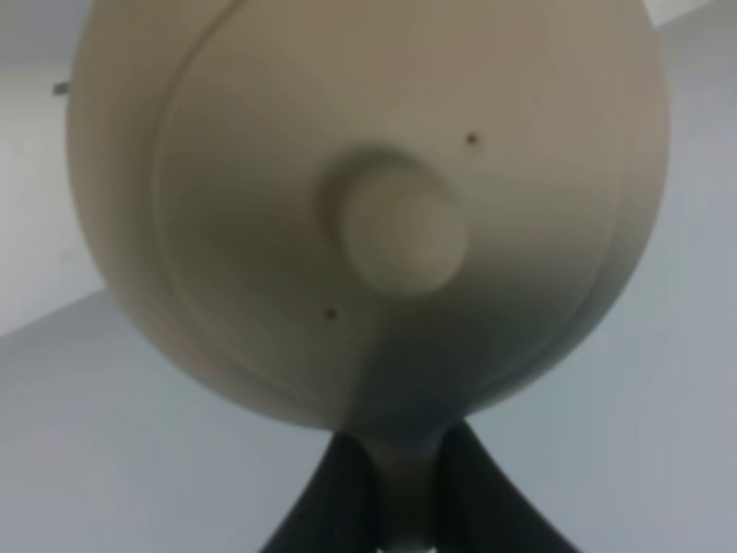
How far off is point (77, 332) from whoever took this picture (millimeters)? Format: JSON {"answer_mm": 410}
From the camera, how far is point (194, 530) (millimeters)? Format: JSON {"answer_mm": 405}
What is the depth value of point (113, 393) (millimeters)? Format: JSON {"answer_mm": 411}
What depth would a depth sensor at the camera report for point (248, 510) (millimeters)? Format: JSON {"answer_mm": 405}
